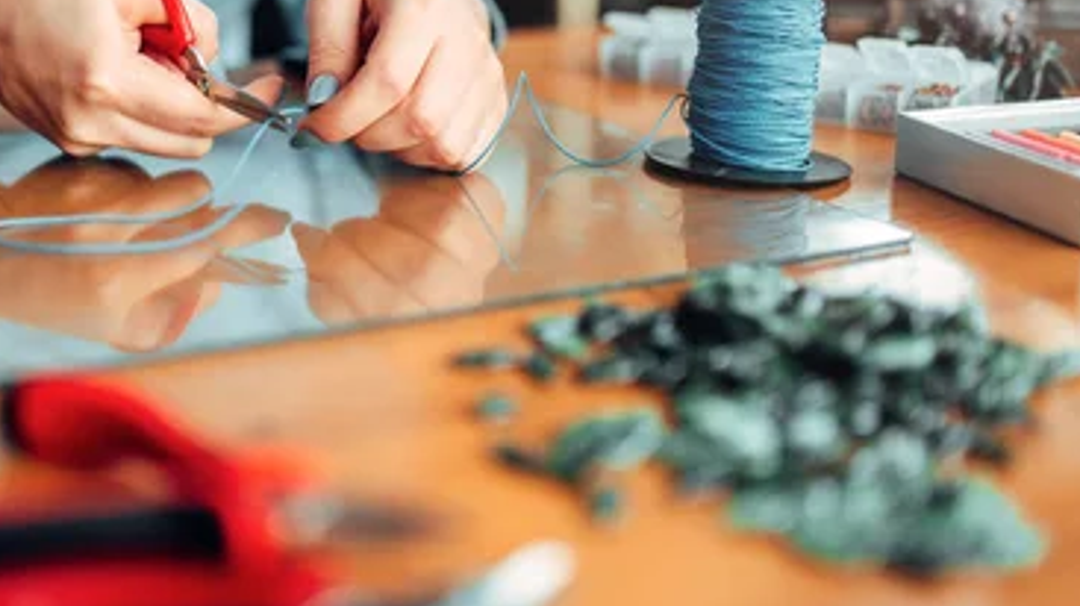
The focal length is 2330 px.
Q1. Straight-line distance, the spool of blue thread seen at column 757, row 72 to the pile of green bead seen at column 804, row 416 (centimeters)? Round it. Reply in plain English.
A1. I'd say 20 cm.

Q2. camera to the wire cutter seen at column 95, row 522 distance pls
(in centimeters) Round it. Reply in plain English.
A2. Somewhere near 43 cm.

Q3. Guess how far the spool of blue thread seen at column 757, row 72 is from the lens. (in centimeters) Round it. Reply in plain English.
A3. It's roughly 67 cm from the lens.

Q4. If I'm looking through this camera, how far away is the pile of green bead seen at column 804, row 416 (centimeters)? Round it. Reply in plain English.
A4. Depth: 49 cm.

